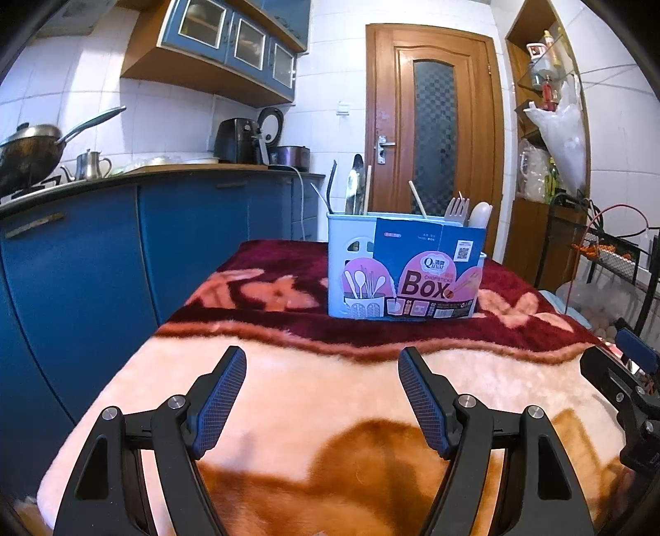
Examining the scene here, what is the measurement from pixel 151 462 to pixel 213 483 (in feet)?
0.142

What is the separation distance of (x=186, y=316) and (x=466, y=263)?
31.4 cm

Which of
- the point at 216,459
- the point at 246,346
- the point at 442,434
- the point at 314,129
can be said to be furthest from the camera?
the point at 314,129

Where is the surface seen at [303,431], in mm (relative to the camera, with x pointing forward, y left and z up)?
(140, 13, -93)

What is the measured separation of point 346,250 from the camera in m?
0.255

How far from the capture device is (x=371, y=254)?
24.2 cm

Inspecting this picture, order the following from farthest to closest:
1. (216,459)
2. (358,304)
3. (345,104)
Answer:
(345,104) > (358,304) > (216,459)

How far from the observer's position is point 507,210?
1.210 m

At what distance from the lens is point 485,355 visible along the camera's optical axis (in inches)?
8.01

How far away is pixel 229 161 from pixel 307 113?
729mm

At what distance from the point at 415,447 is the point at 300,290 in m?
0.247

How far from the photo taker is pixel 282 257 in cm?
46.1

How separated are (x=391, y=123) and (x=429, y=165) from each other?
34.1 centimetres

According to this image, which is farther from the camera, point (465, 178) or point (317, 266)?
point (465, 178)

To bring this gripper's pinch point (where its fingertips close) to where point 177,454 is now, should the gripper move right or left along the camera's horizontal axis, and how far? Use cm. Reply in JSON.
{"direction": "left", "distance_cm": 3.9}

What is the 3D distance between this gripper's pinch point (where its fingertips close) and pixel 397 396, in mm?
81

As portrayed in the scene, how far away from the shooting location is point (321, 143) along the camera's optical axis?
4.808ft

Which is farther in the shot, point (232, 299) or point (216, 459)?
point (232, 299)

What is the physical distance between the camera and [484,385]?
168 millimetres

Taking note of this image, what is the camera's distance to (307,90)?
1347 mm

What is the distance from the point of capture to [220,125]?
1033 millimetres

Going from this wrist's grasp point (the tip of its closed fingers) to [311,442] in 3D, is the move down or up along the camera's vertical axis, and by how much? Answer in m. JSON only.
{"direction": "down", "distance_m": 0.062}

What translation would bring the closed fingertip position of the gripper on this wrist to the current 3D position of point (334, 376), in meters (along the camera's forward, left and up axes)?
(0.057, -0.008, -0.038)

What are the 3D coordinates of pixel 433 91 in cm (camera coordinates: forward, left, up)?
(110.4, -65.2, 114.4)

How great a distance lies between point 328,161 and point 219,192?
3.161 feet

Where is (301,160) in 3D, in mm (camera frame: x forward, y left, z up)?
(1365, 136, 709)

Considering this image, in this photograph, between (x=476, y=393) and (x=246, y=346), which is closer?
(x=476, y=393)
